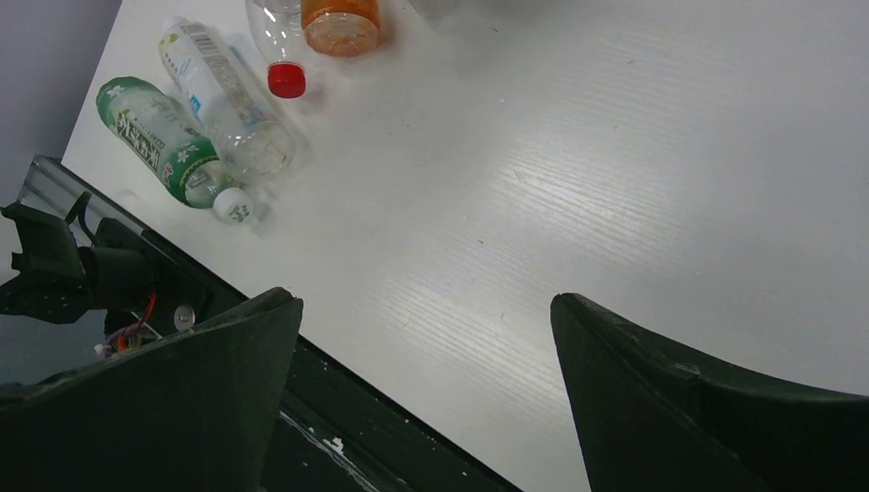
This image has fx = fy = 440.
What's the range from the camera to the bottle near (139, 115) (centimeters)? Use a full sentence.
The camera is separated from the bottle near (139, 115) by 42.6 cm.

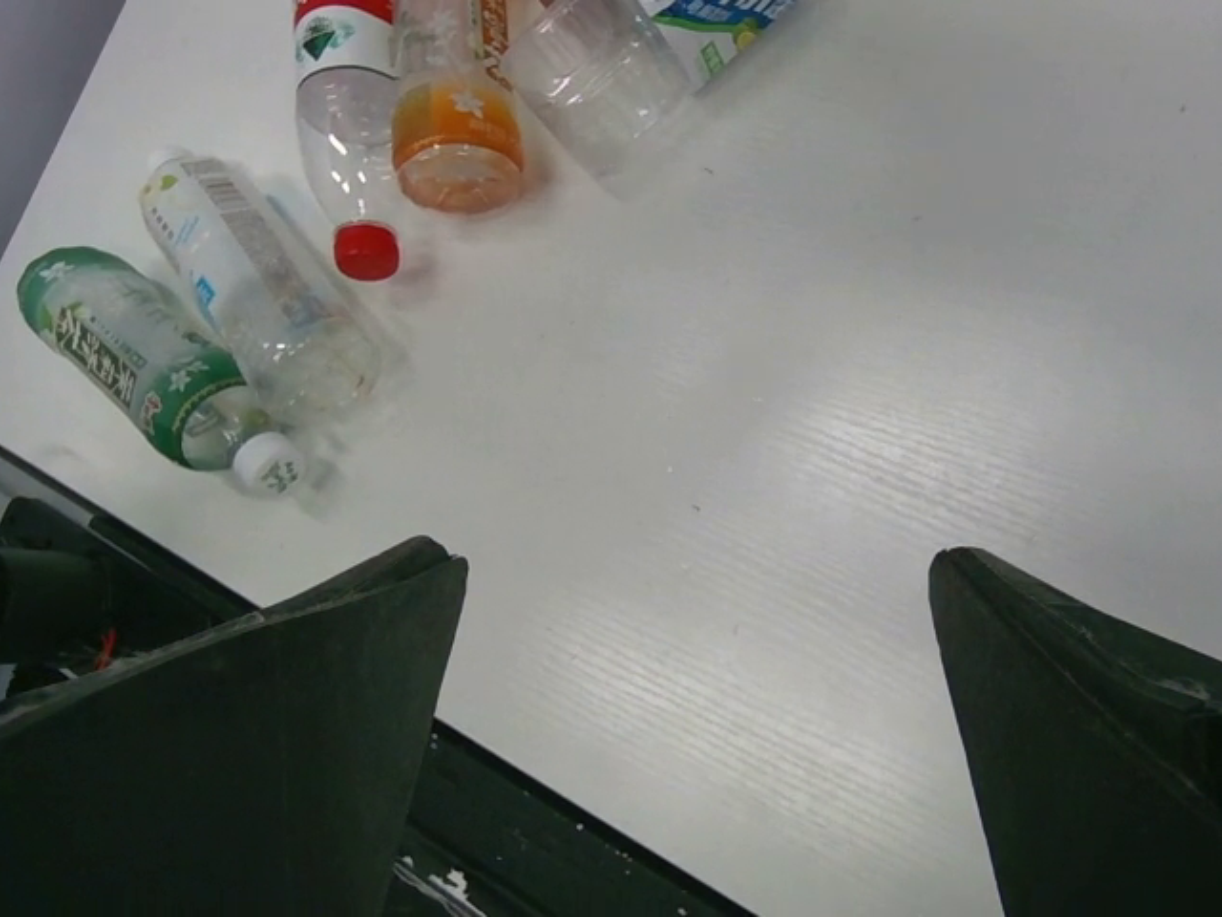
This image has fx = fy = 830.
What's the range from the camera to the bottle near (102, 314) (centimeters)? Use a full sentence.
The camera is separated from the bottle near (102, 314) by 45.2 cm.

